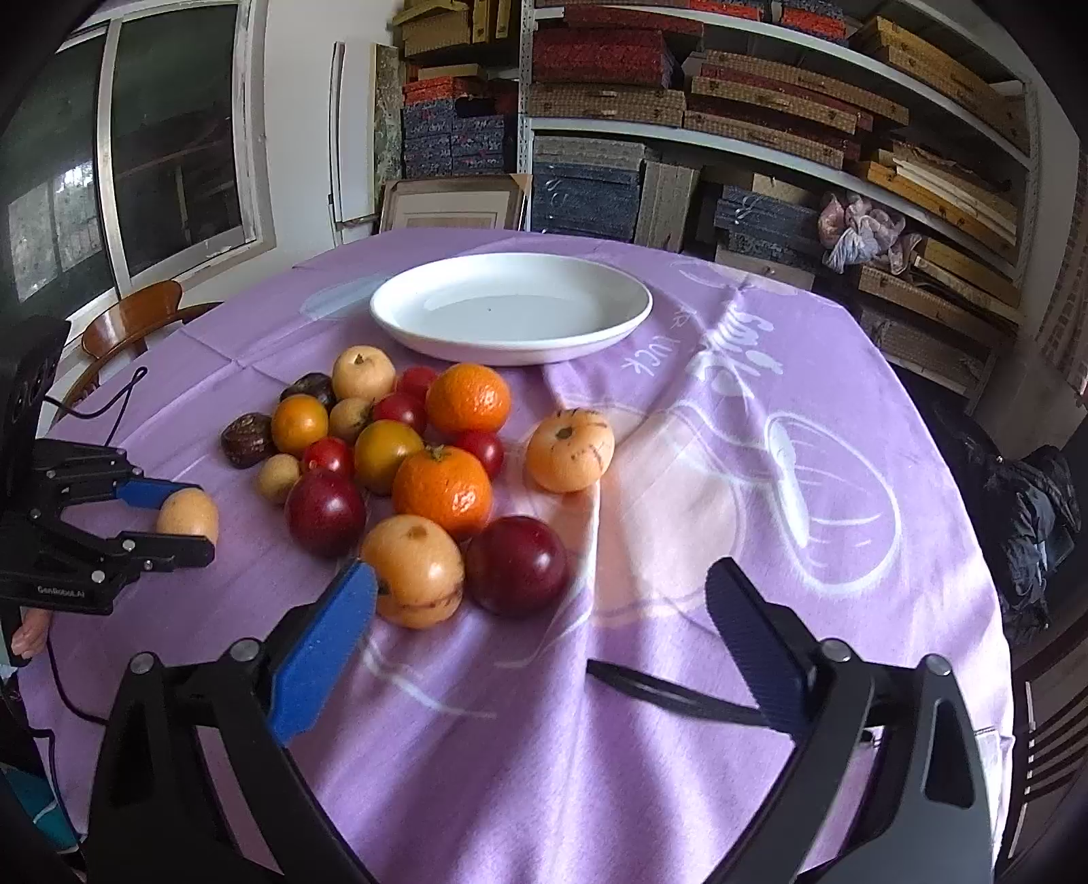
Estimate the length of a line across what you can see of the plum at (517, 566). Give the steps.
Real size: about 4.1 cm
Endpoints: (513, 515), (523, 619)
Size in pixels = sqrt((523 - 513)^2 + (619 - 515)^2) = 104 px
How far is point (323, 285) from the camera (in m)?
0.502
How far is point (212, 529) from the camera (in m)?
0.168
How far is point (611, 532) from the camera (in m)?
0.194
